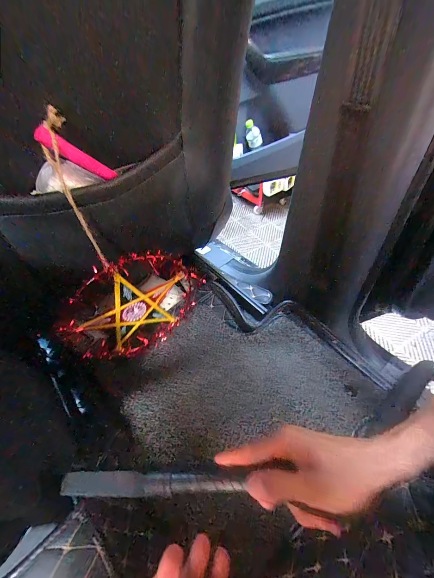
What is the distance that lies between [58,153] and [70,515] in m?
0.470

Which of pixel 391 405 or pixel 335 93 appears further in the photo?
pixel 391 405

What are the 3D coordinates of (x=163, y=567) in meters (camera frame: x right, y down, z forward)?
(-0.034, 0.178, 0.168)

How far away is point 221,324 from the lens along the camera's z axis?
66.7 cm

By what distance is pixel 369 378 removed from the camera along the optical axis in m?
0.577

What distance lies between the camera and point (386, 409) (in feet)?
1.727

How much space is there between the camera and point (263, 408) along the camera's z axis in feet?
1.797

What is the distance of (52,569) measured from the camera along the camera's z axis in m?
0.330

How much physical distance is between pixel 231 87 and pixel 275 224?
5.723 feet

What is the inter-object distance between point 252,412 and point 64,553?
1.151 feet

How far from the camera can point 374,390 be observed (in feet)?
1.829

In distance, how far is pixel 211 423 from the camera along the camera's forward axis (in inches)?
21.01

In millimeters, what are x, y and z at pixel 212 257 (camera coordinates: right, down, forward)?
(-16, -113, 951)

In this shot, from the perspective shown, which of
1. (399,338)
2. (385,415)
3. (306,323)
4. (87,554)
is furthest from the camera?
(399,338)

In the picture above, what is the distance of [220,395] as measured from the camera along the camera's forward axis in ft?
1.871

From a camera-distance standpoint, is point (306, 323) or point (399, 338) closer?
point (306, 323)

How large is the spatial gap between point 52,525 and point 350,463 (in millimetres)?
396

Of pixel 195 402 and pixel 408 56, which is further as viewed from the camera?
pixel 195 402

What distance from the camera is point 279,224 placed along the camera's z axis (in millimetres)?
2085

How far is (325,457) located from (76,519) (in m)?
0.351

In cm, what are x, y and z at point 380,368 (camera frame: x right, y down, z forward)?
(36.8, 17.9, 59.5)

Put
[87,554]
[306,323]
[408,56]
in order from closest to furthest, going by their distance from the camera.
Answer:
[408,56] → [87,554] → [306,323]

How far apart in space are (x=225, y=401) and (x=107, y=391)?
0.816ft
